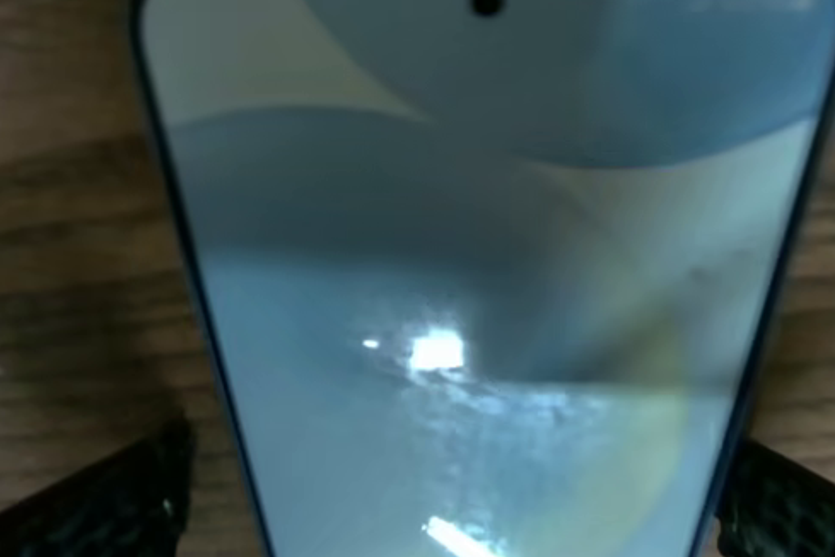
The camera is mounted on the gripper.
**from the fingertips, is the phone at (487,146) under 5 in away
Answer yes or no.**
yes

